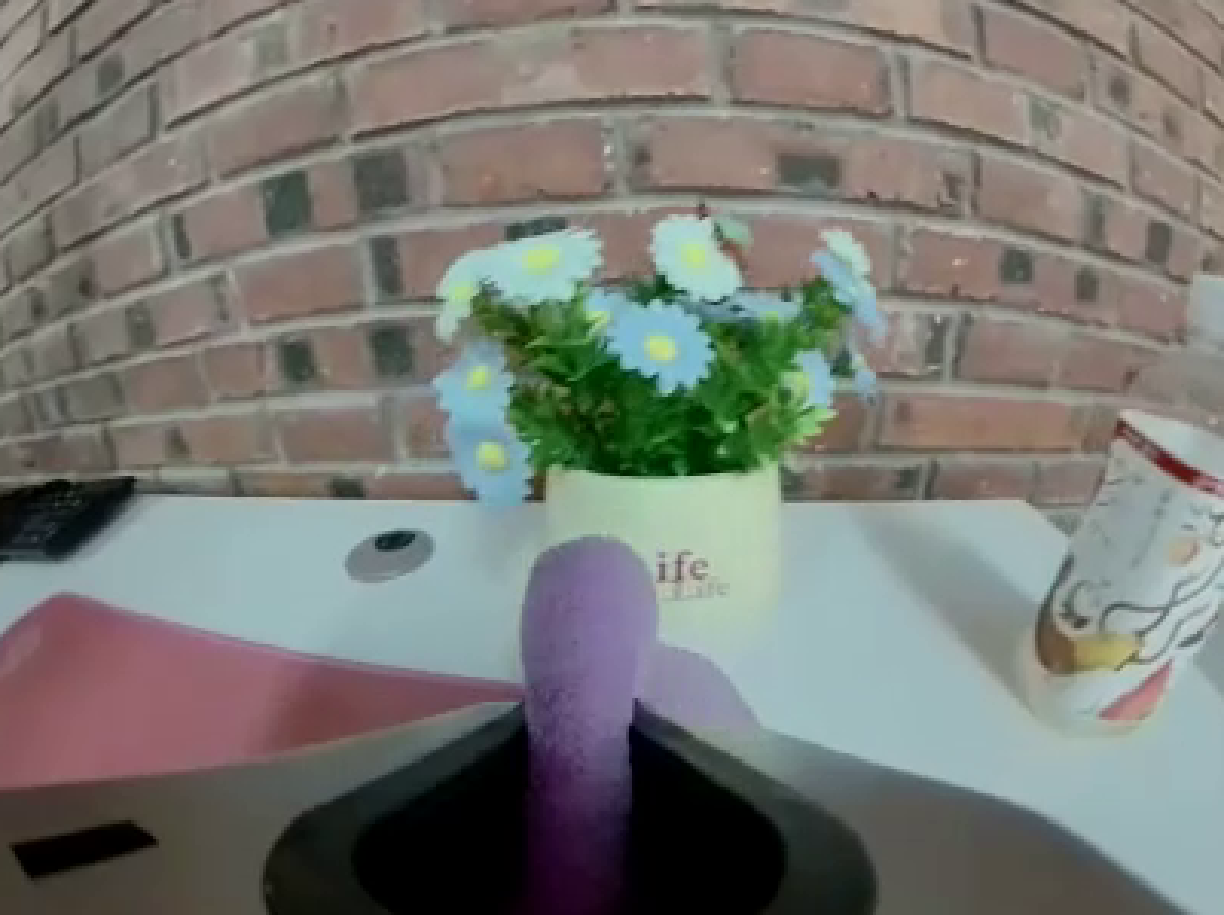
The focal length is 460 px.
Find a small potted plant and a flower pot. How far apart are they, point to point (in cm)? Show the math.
Small potted plant: pixel (666, 437), depth ≈ 18.8 cm
Flower pot: pixel (700, 532), depth ≈ 19.1 cm
Gap in the image plane ≈ 4.2 cm
Depth gap = 19.1 − 18.8 = 0.3 cm
Distance = √(gap in the image plane² + depth gap²) = √(4.2² + 0.3²) = 4.2 cm
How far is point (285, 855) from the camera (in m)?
0.039
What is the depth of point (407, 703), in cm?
17.8
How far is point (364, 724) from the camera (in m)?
0.167
